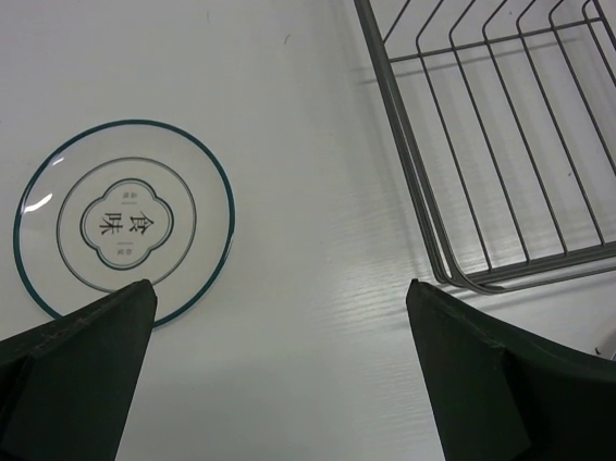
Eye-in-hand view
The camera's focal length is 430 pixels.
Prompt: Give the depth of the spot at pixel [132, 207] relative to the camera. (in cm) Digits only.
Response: 36.0

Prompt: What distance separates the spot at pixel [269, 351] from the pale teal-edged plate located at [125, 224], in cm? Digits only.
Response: 16.1

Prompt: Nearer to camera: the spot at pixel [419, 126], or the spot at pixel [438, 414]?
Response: spot at pixel [438, 414]

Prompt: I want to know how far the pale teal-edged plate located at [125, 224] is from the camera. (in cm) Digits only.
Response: 35.6

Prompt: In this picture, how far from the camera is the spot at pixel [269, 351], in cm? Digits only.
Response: 33.1

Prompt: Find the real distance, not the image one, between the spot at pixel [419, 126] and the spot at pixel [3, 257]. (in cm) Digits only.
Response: 37.4

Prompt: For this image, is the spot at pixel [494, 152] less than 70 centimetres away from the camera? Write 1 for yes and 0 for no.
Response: 1

